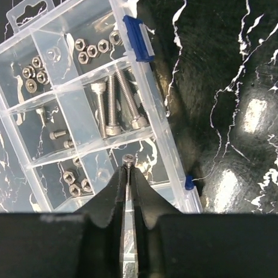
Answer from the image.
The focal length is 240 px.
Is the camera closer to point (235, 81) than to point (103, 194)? Nope.
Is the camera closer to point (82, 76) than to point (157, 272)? Nope.
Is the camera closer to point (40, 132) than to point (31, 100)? Nope.
